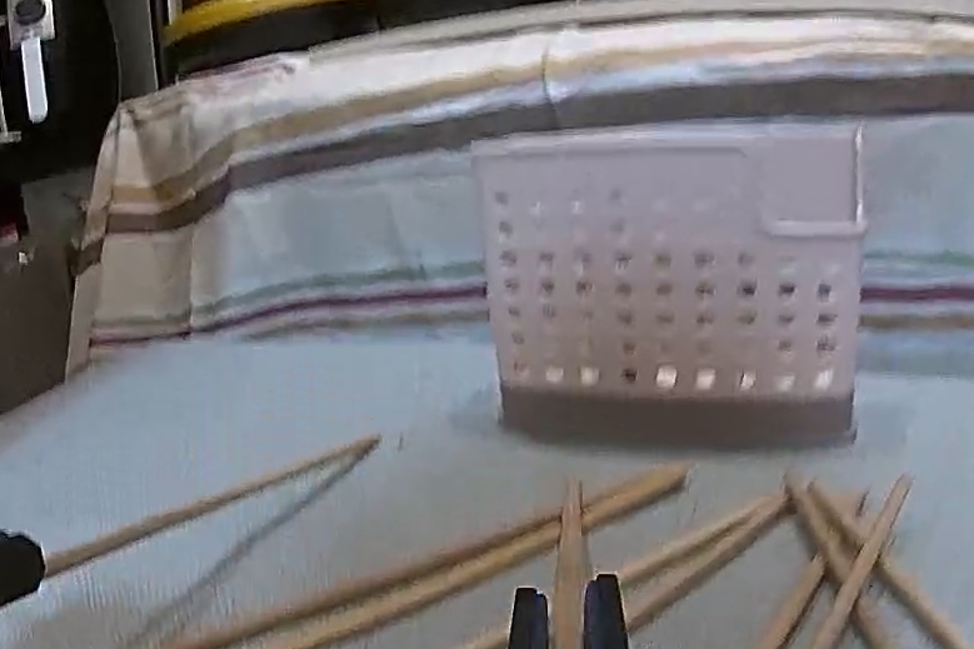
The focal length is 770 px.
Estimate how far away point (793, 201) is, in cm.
36.8
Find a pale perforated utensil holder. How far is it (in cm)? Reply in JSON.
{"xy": [667, 280], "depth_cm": 34.1}
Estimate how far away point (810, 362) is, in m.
0.342
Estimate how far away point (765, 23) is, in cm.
49.0
